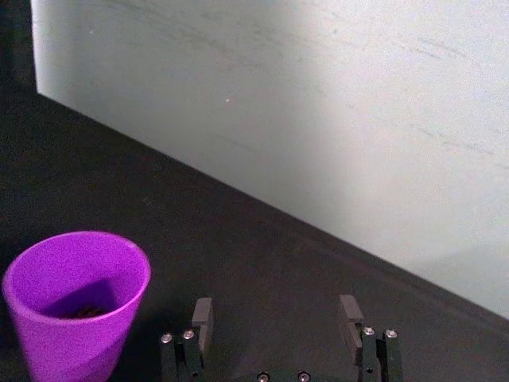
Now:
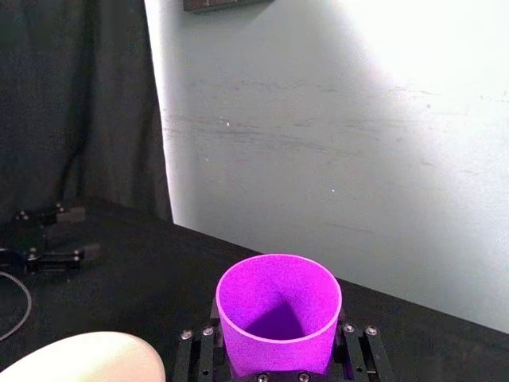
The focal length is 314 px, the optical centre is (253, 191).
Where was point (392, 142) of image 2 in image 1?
[294, 61]
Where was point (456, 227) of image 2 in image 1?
[328, 158]
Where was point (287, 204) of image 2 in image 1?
[178, 106]
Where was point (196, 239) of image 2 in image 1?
[53, 111]
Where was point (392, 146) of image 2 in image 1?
[293, 65]
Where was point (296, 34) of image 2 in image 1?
out of view
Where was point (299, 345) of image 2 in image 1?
moved
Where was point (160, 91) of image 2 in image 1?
out of view
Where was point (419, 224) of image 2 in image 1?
[299, 150]
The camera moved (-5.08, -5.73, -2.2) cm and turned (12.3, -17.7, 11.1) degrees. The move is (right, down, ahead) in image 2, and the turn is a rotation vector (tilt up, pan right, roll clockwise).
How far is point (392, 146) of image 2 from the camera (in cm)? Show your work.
Match in image 1: (293, 65)
Lens distortion: small
Without the rotation = (293, 65) rotated by (-12.3, 17.7, -11.1) degrees = (373, 117)
Disparity in y = 117 - 146 = -29 px
Pixels from centre = 117 - 191 = -74 px
Depth = (focal length × move down - pixels from centre × move ahead) / disparity = (314 × (-5.73) - (-74) × (-2.2)) / (-29) = (-1799.22 - 162.8) / (-29) = -1962.02 / (-29) = 67.7 cm
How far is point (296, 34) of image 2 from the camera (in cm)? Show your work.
Match in image 1: out of view, so can't triangulate
Depth ≈ 71.5 cm
